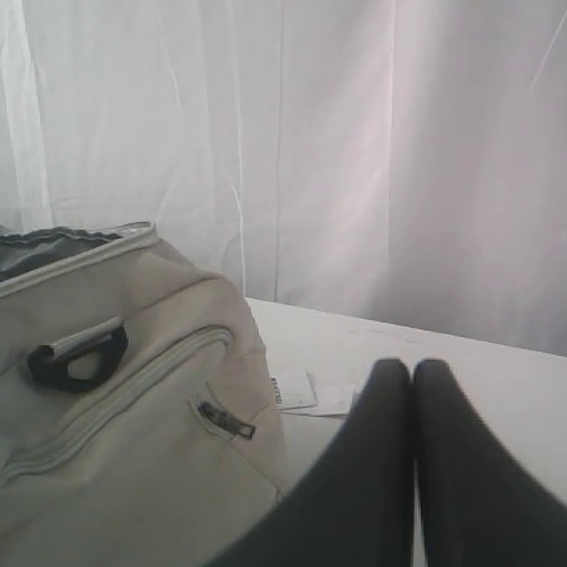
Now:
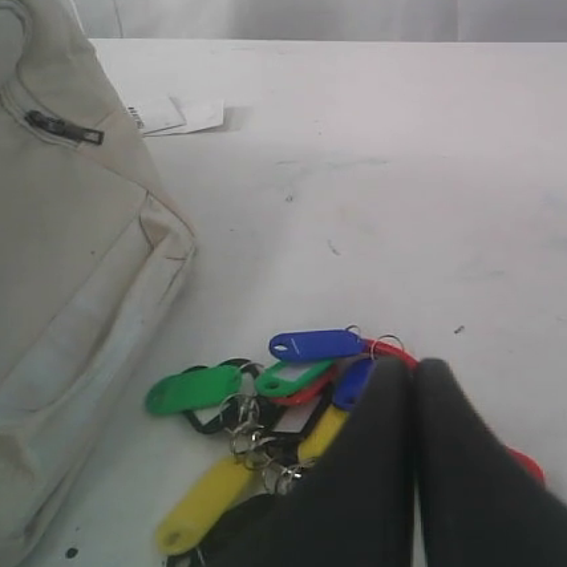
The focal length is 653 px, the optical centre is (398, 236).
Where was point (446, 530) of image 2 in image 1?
on the gripper
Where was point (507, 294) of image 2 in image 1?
out of view
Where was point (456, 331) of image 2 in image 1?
out of view
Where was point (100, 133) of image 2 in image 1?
[252, 428]
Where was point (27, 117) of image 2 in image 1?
[200, 407]
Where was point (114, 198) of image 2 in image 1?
[250, 495]
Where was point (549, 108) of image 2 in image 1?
out of view
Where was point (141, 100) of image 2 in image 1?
[282, 372]
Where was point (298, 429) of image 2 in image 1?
out of view
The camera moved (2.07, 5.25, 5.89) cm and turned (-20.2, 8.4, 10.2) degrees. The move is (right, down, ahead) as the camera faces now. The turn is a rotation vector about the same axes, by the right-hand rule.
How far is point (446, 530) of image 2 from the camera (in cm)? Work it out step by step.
Match in image 1: it moves with the camera, so can't triangulate
Depth by eye ≈ 6.8 cm
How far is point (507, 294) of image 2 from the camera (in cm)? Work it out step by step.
Match in image 1: out of view, so can't triangulate
Depth by eye ≈ 37.0 cm
